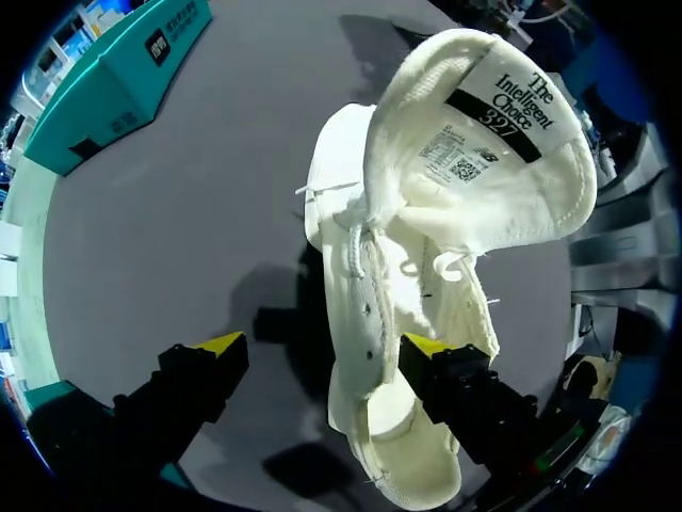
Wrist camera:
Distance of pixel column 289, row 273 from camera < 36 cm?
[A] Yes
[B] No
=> [A] Yes
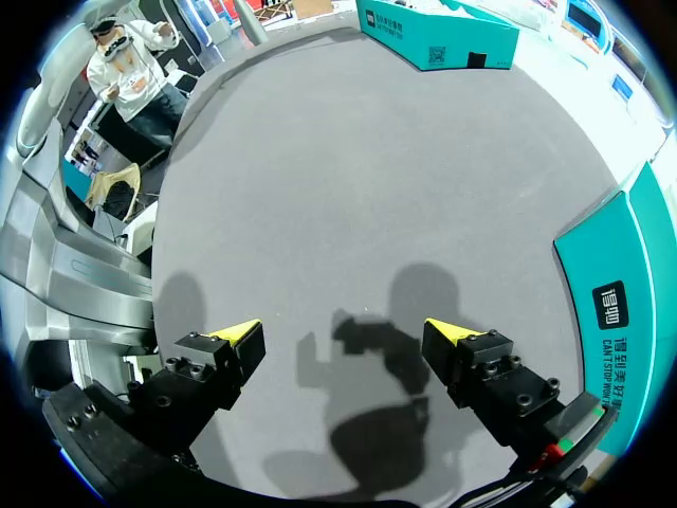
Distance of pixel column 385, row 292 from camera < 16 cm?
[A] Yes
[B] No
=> [B] No
